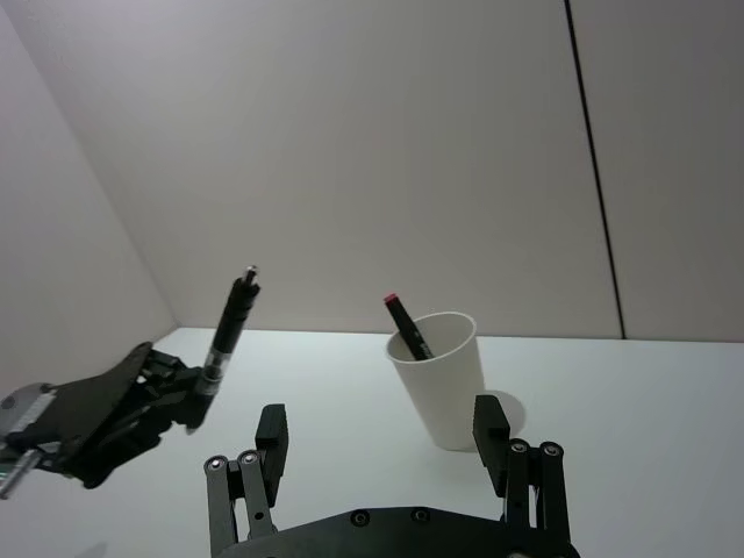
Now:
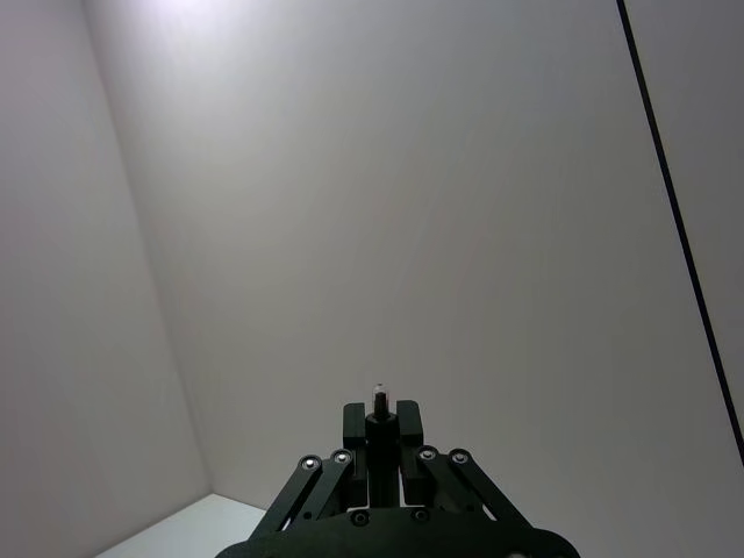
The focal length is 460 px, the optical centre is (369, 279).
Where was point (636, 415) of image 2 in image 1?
[528, 184]
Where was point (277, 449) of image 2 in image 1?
[236, 275]
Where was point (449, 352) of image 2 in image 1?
[381, 158]
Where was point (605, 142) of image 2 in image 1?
out of view
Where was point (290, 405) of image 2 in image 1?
[242, 233]
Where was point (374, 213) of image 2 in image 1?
[301, 31]
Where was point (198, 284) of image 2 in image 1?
[125, 129]
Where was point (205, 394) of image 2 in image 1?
[155, 240]
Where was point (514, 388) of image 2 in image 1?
[437, 180]
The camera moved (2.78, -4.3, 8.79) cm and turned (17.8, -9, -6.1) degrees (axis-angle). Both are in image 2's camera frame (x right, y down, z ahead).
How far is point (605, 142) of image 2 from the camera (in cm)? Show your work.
In image 1: out of view, so can't triangulate
Estimated depth: about 35.9 cm
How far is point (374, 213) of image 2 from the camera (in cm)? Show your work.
In image 1: (301, 31)
Lens distortion: small
With the camera's turn undone = (301, 31) rotated by (-17.8, 9, 6.1) degrees = (394, 193)
Shift in x = 394 - 374 = 20 px
Pixels from centre = 394 - 369 = 25 px
Depth = (focal length * move right - pixels from centre * move ahead) / shift = (460 * 2.78 - 25 * 8.79) / 20 = (1278.8 - 219.75) / 20 = 1059.05 / 20 = 53.0 cm
